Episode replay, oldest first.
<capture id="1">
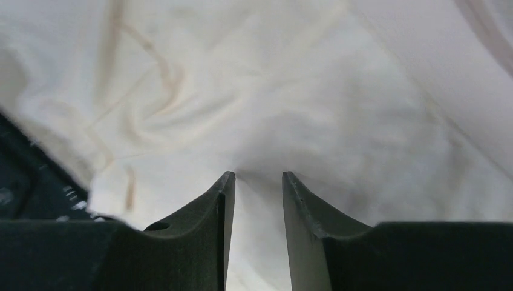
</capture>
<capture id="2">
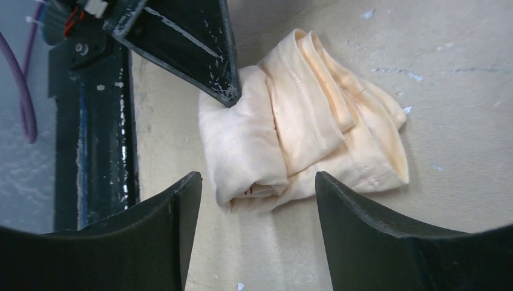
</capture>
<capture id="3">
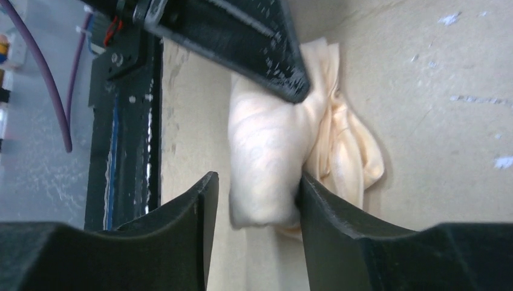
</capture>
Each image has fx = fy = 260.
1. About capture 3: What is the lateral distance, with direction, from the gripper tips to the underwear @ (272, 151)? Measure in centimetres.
right: 0.7
